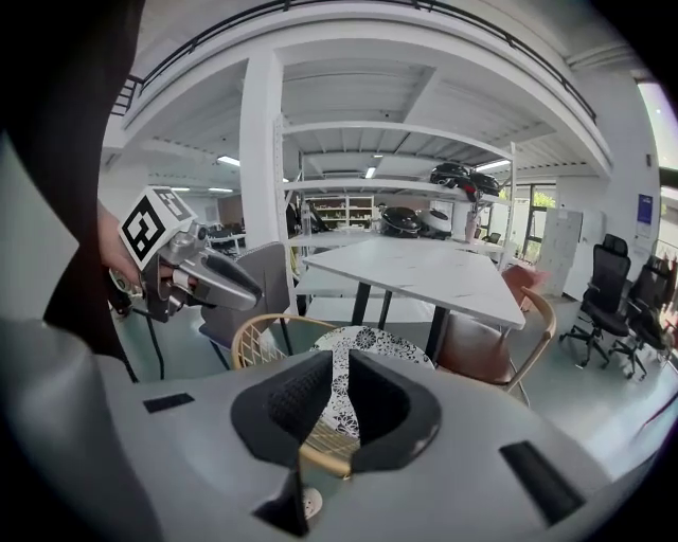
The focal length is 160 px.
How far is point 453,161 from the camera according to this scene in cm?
129.9

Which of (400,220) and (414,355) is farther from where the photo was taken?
(400,220)

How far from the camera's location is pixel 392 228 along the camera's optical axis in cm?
125.1

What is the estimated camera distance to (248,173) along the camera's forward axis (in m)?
0.934

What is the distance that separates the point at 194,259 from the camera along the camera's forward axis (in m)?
0.146

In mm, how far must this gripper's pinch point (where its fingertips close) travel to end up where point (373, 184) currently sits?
1126

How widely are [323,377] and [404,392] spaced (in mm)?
49

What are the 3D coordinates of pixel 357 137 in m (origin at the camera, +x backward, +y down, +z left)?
(-1.056, -1.079, -0.145)

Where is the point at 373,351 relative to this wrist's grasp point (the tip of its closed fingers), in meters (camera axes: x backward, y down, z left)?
(-0.433, 0.241, -0.131)

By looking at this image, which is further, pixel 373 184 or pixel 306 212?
pixel 306 212

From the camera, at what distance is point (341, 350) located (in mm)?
542

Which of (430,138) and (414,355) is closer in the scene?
(414,355)

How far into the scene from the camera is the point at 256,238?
3.641 feet

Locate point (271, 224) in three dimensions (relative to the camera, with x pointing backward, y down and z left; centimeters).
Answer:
(-108.6, -33.8, 49.1)

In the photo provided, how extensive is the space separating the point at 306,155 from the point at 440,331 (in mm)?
1838

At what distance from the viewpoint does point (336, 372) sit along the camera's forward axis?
46.6 centimetres

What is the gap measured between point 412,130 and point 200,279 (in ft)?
4.548

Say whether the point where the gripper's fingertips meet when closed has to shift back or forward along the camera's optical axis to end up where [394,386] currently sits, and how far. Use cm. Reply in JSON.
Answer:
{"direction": "back", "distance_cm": 4.1}

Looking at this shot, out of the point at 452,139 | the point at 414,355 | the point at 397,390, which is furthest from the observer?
the point at 452,139

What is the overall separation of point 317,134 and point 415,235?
1.113 m

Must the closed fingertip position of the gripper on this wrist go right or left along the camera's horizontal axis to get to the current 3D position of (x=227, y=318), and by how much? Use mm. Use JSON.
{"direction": "left", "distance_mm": 396}

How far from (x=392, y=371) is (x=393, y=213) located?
1.392 metres

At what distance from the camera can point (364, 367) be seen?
3.38 inches

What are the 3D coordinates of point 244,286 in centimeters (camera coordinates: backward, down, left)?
(-18.8, 1.9, 12.2)

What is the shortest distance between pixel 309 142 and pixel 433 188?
3.536ft

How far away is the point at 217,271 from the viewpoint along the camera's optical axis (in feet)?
0.600

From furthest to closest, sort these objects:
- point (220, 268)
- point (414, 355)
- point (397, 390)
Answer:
1. point (414, 355)
2. point (220, 268)
3. point (397, 390)
